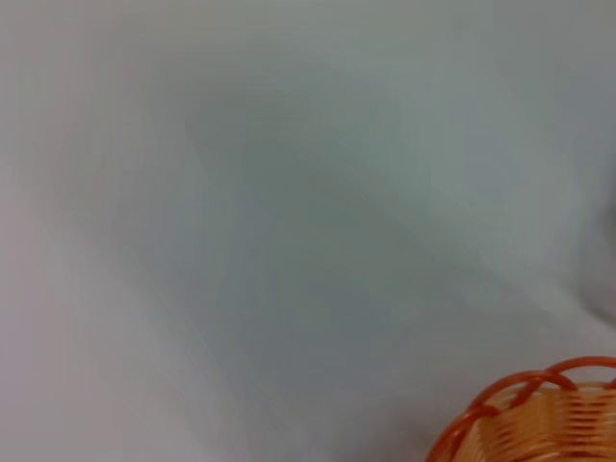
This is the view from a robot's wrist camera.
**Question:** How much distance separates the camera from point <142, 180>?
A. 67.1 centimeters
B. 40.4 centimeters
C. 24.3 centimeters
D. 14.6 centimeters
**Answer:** C

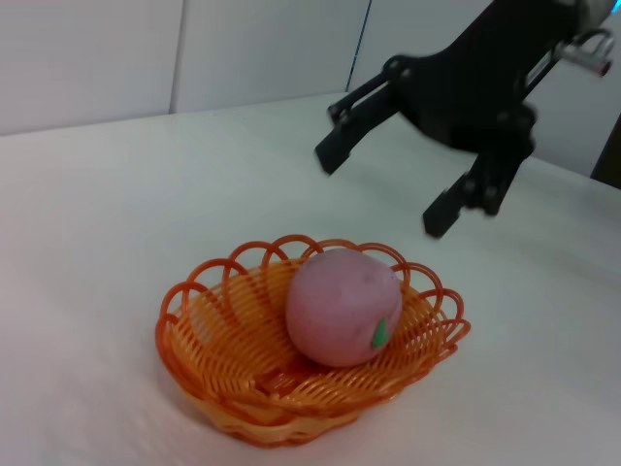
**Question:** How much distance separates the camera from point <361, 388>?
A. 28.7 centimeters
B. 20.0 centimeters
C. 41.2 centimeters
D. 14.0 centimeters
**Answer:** A

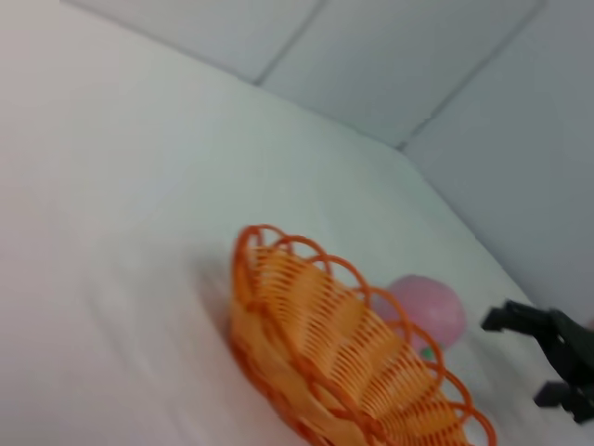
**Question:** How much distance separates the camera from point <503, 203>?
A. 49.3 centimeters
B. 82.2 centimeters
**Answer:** B

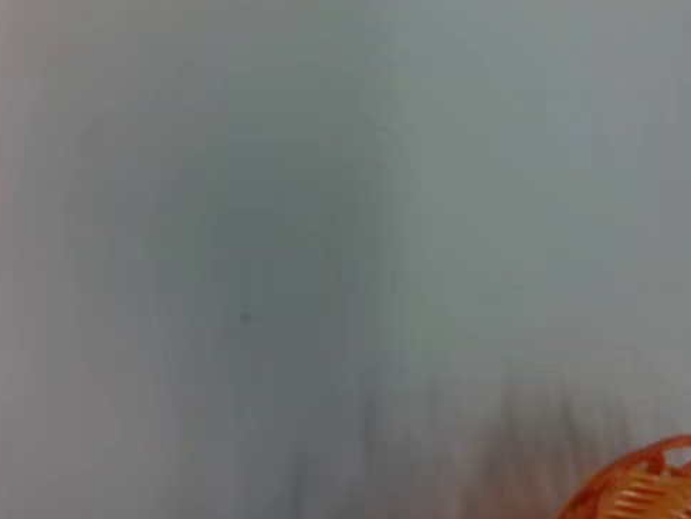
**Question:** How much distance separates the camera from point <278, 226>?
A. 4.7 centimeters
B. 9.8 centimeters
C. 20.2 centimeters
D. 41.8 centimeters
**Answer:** C

